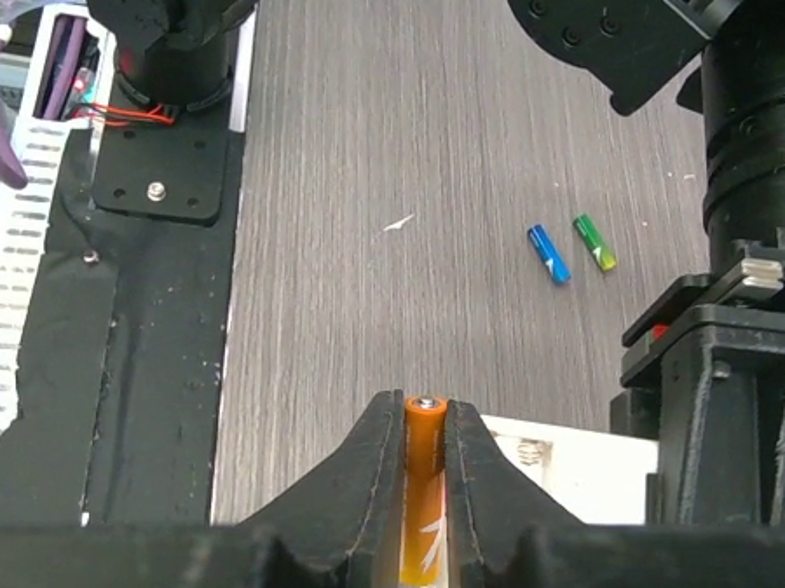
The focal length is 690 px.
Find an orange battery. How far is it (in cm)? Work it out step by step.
Position in the image: (424, 416)
Edge pixels: (421, 585), (426, 399)
Span in the image = √((426 − 421)² + (585 − 399)²) = 186 px
True span ≈ 3.8 cm
Depth = focal length × true span / span in the image = 690 × 3.8 / 186 = 14.1 cm
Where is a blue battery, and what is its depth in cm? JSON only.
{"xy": [548, 253], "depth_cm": 45.6}
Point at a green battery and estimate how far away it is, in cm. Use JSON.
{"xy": [583, 224], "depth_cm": 47.3}
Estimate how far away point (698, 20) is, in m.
0.194
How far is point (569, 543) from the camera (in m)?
0.035
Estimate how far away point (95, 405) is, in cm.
35.2
